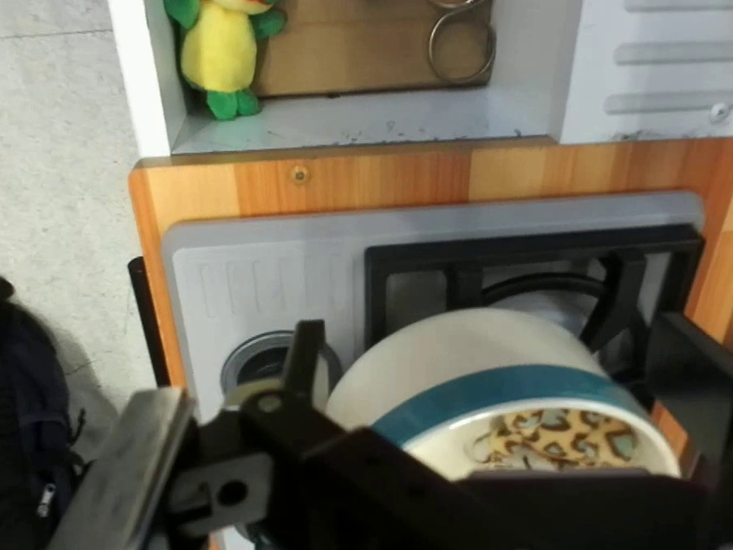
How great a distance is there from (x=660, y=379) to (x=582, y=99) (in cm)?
11.4

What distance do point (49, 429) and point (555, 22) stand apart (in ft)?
2.563

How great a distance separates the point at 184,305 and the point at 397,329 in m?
0.081

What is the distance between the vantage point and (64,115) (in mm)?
682

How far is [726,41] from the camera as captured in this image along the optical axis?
0.701 feet

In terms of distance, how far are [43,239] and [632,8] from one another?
735mm

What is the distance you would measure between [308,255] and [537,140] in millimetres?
100

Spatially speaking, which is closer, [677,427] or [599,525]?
[599,525]

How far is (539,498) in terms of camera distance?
8.8 cm

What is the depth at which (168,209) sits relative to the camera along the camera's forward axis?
0.718 ft

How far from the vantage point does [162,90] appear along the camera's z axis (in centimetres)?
21.4

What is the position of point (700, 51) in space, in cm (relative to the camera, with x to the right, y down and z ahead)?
(12.3, -8.2, 21.4)

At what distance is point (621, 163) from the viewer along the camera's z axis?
23.3cm

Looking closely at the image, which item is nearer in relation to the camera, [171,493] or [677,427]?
[171,493]

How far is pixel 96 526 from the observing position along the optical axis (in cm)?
8.4

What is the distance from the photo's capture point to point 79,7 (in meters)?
0.629

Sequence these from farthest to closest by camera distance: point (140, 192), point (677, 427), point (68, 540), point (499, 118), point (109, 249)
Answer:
point (109, 249)
point (677, 427)
point (499, 118)
point (140, 192)
point (68, 540)

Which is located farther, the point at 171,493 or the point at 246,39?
the point at 246,39

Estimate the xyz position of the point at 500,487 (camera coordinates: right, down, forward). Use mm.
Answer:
(20, 32, 89)

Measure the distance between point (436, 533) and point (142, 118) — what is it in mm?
188

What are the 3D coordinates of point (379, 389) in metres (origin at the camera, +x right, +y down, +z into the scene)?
(0.004, 0.037, 0.192)

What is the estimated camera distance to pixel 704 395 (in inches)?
5.18

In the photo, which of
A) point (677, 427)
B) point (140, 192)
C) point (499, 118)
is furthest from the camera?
point (677, 427)
